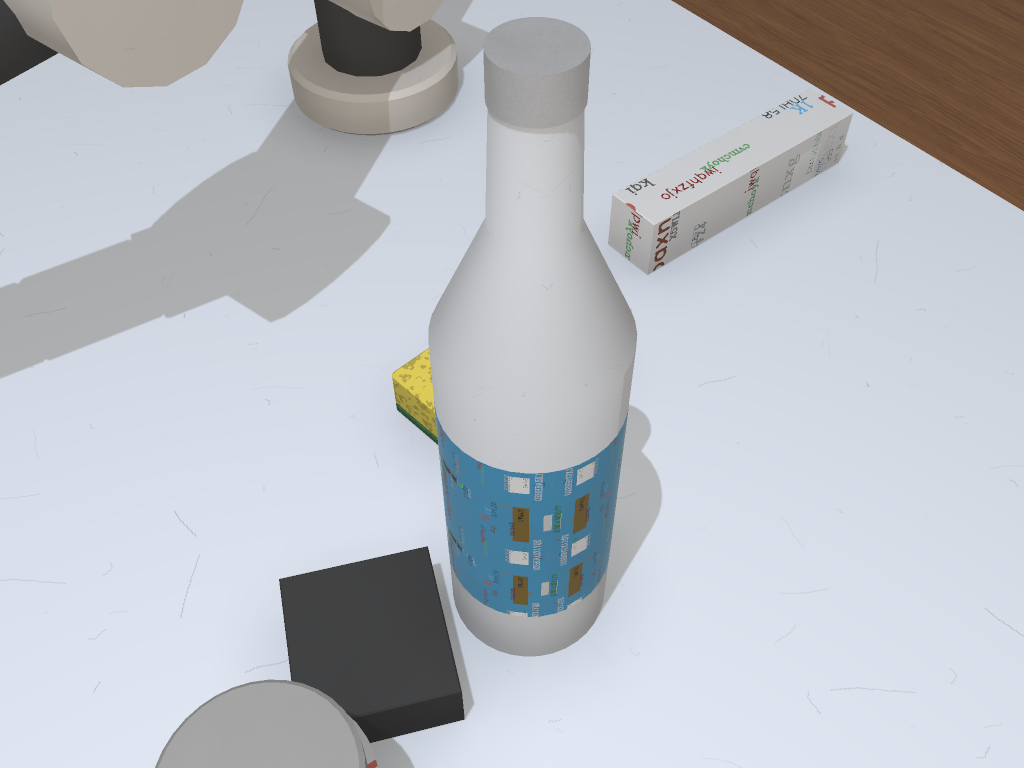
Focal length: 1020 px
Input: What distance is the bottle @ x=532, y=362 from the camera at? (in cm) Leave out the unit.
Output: 33.8
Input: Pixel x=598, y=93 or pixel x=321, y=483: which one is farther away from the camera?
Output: pixel x=598, y=93
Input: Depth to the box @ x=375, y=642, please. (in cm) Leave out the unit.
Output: 45.8
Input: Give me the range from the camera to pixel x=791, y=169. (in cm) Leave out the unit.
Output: 69.4
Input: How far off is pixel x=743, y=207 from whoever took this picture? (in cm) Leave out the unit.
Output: 68.4
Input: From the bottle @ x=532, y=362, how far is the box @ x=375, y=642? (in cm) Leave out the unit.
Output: 18.5
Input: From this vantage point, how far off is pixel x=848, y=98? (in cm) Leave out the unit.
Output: 242.2
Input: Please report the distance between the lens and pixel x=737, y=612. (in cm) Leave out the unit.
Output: 50.2
